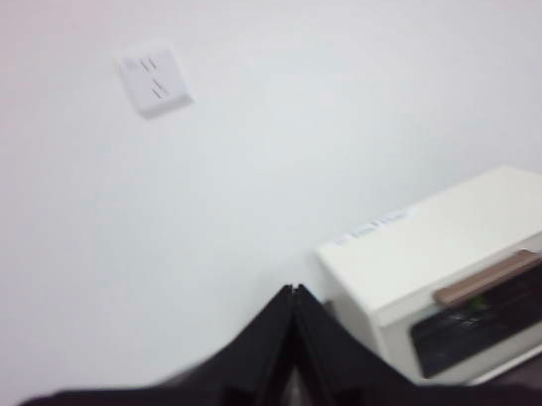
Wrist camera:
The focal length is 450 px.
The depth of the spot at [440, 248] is 565 millimeters.
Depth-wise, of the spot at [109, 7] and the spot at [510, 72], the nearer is the spot at [109, 7].
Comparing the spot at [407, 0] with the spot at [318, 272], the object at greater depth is the spot at [318, 272].
